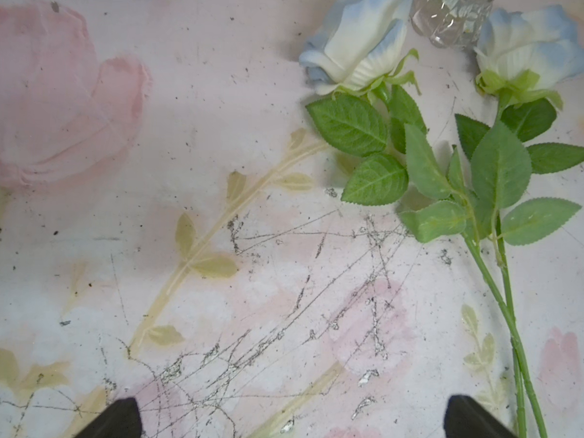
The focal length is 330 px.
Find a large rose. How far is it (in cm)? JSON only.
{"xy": [352, 52], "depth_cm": 20.6}
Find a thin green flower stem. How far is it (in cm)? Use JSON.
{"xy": [471, 246], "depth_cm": 26.0}
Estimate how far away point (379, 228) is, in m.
0.254
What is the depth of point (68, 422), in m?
0.184
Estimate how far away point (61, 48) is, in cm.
19.9
